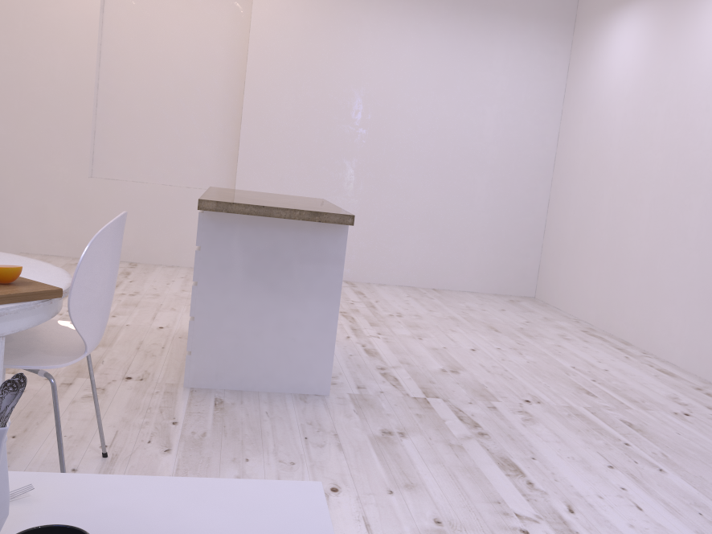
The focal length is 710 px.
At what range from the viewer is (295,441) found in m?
2.69

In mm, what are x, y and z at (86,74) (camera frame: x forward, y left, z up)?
(5966, 2254, 1610)

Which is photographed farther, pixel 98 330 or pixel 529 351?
pixel 529 351

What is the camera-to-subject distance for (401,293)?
20.6 feet

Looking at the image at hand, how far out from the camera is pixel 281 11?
6.13 metres

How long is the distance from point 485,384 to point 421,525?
1.66m

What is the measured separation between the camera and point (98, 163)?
6224 mm

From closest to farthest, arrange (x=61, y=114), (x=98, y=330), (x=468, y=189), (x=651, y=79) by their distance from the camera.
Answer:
(x=98, y=330), (x=651, y=79), (x=61, y=114), (x=468, y=189)

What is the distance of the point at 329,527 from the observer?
0.85 metres

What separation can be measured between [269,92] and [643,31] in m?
3.08

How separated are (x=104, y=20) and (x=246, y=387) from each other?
4207 mm

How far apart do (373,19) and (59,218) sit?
3215 mm

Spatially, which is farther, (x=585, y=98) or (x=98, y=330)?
(x=585, y=98)

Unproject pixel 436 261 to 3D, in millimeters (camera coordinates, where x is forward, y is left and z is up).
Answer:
(6707, -762, 50)

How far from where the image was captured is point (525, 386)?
12.4ft

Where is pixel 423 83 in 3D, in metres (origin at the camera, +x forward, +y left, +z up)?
(6.43, -0.61, 1.67)

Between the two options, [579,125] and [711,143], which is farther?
[579,125]

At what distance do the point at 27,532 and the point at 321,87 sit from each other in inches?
232

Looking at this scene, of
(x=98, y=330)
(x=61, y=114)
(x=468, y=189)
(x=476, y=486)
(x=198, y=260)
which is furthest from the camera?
(x=468, y=189)

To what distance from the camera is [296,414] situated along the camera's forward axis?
118 inches

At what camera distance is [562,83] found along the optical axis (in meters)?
6.63

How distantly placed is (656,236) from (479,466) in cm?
304

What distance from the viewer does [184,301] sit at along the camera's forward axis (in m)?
4.91
